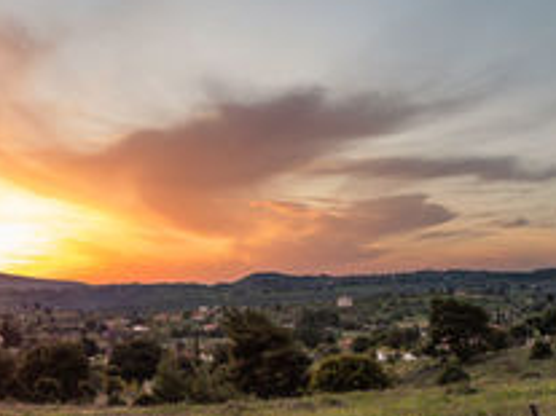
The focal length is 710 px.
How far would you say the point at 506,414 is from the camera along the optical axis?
636 inches

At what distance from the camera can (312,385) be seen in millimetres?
52648

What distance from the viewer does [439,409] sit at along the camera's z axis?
2186 centimetres

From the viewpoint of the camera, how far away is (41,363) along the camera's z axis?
6210 centimetres

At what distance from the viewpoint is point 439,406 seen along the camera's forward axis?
23.5 m

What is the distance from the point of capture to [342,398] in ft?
111

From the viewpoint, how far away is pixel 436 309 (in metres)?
73.8

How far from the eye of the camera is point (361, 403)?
29.3 m

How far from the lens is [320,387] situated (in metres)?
51.8
